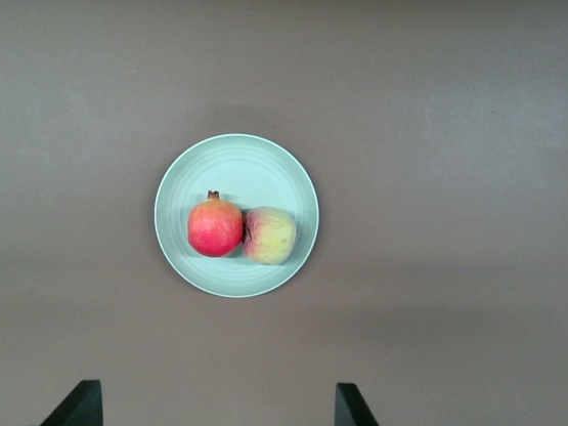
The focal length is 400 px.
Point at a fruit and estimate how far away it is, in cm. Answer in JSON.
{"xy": [215, 224], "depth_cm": 50.1}
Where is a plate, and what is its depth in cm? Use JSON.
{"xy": [253, 173], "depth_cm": 55.3}
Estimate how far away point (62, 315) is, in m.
0.60
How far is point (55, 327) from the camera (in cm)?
60.3
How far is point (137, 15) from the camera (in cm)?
52.3
